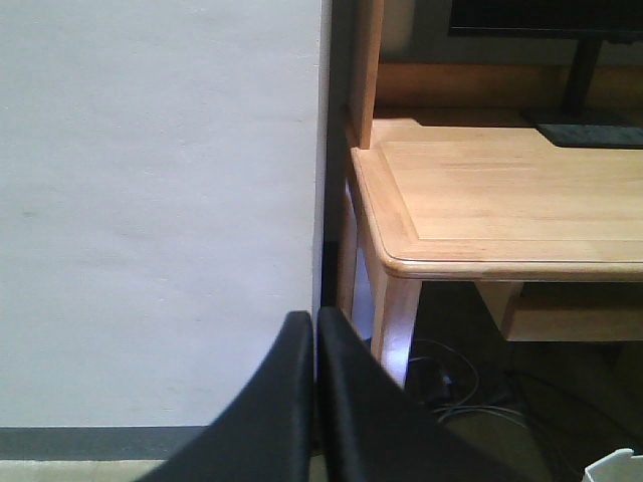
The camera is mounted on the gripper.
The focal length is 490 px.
Input: Is point (275,170) more distant from the camera than 110 cm? Reply YES or NO.
Output: NO
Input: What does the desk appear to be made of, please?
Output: The desk appears to be made of light-coloured wood.
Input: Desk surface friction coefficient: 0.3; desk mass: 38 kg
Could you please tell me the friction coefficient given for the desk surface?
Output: The friction coefficient given for the desk surface is 0.3.
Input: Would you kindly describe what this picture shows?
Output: The picture shows a light brown desk with a black screen on a stand, next to a large pale upright panel, with dark cables on the floor below and black gripper fingers in the foreground.
Input: dist point (603,134) to the pale wall at pixel (151,201)?
Output: 72.7 cm
Input: Looking at this photo, what's the depth of point (603,134)?
Output: 80.7 cm
Input: Compare point (400,267) with the pale wall at pixel (151,201): which one is closer to the camera?
Output: point (400,267)
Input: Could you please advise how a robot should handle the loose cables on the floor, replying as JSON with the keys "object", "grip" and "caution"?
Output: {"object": "loose cables", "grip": "pinch one cable gently and lift it slowly", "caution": "do not pull hard, as the cables may be plugged in or tangled"}
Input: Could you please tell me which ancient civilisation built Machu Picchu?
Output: The Inca civilisation
